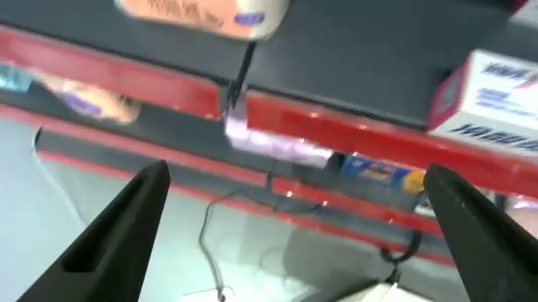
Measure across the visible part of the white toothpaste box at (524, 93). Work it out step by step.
Actual size ≈ 6.4 cm
Edge pixels: (511, 152), (532, 62)
Apparent size = √((532 − 511)² + (152 − 62)²) = 92 px
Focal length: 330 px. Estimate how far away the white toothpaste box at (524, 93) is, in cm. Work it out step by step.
Depth = focal length × actual size / apparent size = 330 × 6.4 / 92 = 23.0 cm
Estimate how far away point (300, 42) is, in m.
0.296
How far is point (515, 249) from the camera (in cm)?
8.5
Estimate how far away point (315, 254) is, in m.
1.133
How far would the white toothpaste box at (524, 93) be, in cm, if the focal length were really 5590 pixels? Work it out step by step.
Depth = focal length × actual size / apparent size = 5590 × 6.4 / 92 = 388.9 cm
